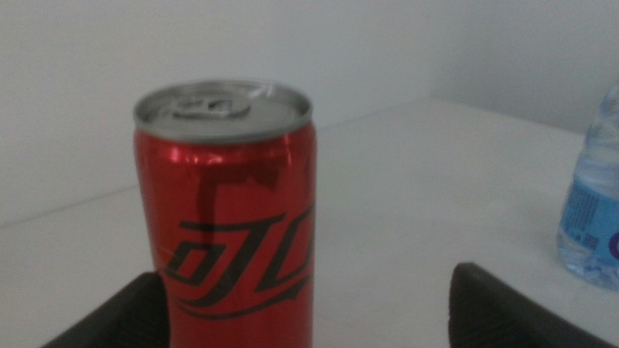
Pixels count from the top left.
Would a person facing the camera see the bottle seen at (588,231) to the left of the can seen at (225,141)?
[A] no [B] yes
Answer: [B] yes
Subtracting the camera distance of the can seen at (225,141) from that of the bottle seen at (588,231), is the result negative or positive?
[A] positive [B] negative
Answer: [A] positive
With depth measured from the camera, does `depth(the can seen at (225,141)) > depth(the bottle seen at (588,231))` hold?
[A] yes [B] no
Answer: [B] no
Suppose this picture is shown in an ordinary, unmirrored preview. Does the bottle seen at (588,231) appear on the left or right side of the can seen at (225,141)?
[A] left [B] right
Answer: [B] right
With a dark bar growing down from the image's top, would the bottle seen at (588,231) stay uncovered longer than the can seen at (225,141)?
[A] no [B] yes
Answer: [B] yes
